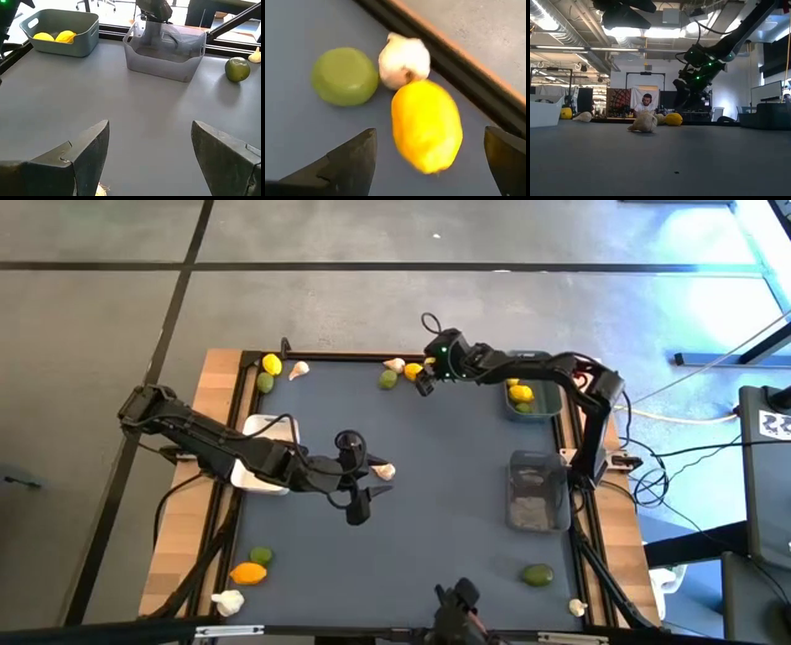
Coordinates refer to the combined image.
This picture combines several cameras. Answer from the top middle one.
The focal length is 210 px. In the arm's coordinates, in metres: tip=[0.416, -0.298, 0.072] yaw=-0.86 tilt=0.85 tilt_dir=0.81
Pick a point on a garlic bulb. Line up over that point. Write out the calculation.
Garlic bulb: at (404, 60)
Where the gripper would land: (428, 152)
Gap right in the picture ≈ -0.016 m
Gap up in the picture ≈ 0.070 m
Picture right, in the arm's axes = (cos(yaw), sin(yaw)) = (cos(-0.86), sin(-0.86)) = (0.652, -0.758)
Picture up, in the arm's axes = (-sin(yaw), cos(yaw)) = (0.758, 0.652)
Move = gap right × picture right + gap up × picture up = -0.016 × (0.652, -0.758) + 0.070 × (0.758, 0.652) = (0.043, 0.058) m
Target = tip + move = (0.416, -0.298) + (0.043, 0.058) = (0.459, -0.240) m
Length of the move = √(0.043² + 0.058²) = 0.072 m
Lined up before the move (within 0.02 m)? 0.072 ≥ 0.02, so no
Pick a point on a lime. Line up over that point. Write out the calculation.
Lime: at (344, 77)
Where the gripper would land: (428, 152)
Gap right in the picture ≈ -0.062 m
Gap up in the picture ≈ 0.060 m
Picture right, in the arm's axes = (cos(yaw), sin(yaw)) = (cos(-0.86), sin(-0.86)) = (0.652, -0.758)
Picture up, in the arm's axes = (-sin(yaw), cos(yaw)) = (0.758, 0.652)
Move = gap right × picture right + gap up × picture up = -0.062 × (0.652, -0.758) + 0.060 × (0.758, 0.652) = (0.005, 0.086) m
Target = tip + move = (0.416, -0.298) + (0.005, 0.086) = (0.421, -0.212) m
Length of the move = √(0.005² + 0.086²) = 0.086 m
Lined up before the move (within 0.02 m)? 0.086 ≥ 0.02, so no
